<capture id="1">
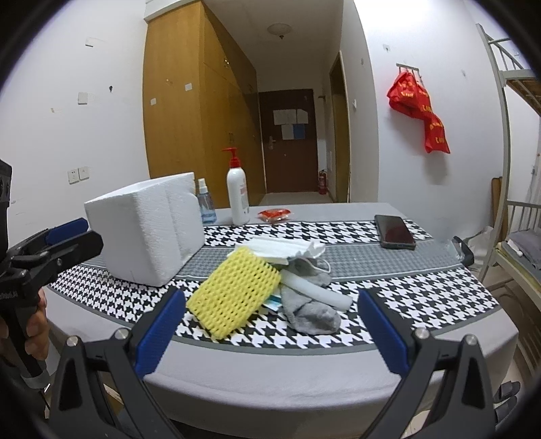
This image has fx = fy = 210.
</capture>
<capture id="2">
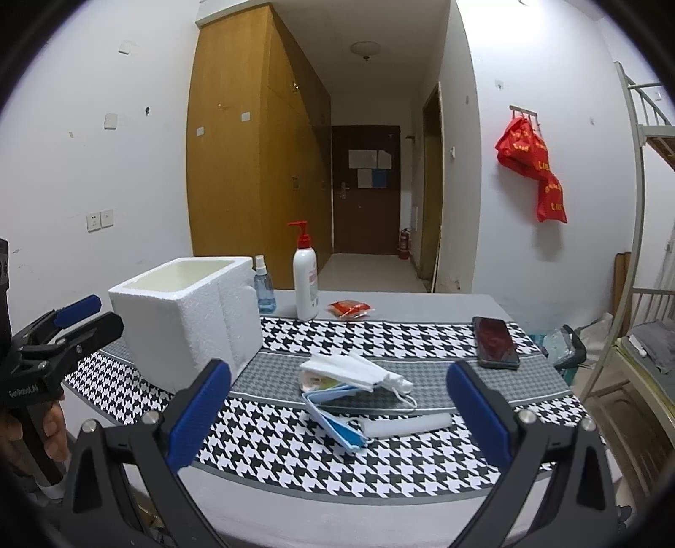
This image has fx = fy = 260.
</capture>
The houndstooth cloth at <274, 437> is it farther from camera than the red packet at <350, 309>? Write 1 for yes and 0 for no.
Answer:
0
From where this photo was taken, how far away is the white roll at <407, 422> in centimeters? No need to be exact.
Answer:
27
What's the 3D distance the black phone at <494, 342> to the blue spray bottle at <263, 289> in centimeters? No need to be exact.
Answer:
49
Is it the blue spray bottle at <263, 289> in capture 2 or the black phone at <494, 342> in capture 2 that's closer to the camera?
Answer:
black phone
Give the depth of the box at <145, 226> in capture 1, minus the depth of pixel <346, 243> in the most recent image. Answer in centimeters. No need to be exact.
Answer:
-382
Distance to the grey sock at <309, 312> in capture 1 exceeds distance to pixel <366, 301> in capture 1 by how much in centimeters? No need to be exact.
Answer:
12
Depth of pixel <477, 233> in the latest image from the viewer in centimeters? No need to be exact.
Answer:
128
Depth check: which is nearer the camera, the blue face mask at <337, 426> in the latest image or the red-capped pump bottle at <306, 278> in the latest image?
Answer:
blue face mask
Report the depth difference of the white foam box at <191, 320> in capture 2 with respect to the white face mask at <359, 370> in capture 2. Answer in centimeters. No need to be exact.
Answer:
-5
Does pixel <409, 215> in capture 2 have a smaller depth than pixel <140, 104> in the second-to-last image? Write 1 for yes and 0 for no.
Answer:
0
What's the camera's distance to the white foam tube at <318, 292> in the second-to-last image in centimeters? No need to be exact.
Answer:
25
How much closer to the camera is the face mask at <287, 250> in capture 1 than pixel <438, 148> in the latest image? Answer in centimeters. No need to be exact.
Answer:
189
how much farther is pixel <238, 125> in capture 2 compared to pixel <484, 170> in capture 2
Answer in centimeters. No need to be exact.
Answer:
18
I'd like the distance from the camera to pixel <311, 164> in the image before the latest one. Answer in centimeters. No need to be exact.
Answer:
382
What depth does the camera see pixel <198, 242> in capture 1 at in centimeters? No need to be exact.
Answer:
42
